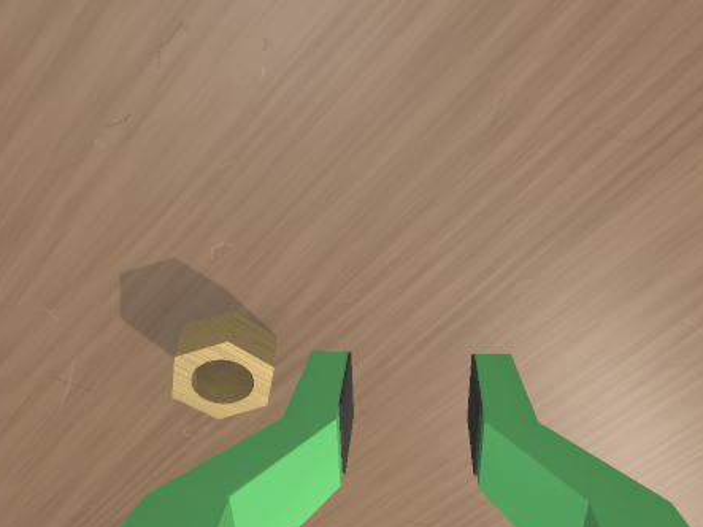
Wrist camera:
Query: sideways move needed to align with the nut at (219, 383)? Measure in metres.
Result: 0.085 left
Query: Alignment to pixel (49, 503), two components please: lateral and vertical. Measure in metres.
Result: 0.186 left; 0.155 down
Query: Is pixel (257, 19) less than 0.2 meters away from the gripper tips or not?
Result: yes
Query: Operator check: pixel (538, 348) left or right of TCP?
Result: right
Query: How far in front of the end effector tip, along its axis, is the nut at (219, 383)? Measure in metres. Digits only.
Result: 0.097
